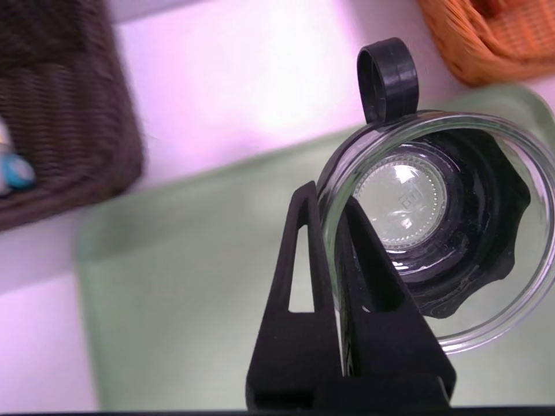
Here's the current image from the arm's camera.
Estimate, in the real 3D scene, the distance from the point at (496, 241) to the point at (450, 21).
17.7 cm
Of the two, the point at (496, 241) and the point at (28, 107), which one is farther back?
the point at (28, 107)
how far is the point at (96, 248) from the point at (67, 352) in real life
7.9 cm
